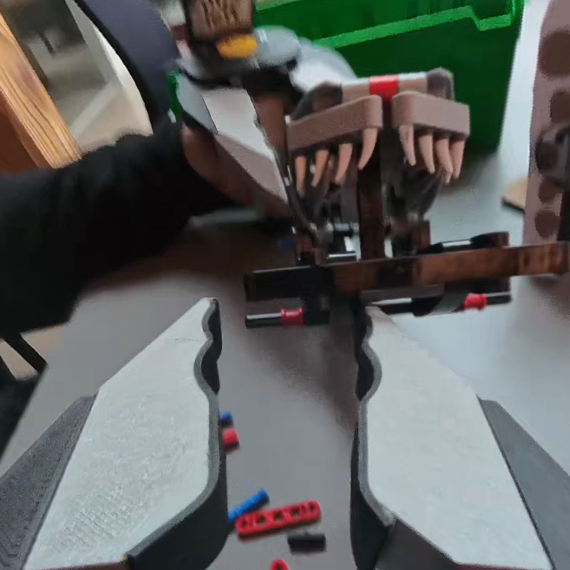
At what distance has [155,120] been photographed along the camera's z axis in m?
1.258

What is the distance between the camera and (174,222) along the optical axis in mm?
388

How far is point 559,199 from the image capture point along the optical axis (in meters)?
0.241

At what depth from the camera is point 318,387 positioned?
0.806 feet

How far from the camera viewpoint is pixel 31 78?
1000mm

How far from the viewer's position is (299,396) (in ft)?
0.800

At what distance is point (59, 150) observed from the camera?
3.365ft

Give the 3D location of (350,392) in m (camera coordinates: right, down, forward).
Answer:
(0.035, 0.061, 0.237)

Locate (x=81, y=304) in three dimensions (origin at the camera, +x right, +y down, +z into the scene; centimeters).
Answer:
(-16.8, 2.2, 37.3)

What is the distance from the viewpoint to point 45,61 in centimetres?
434.5

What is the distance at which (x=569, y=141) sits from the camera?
0.736 ft
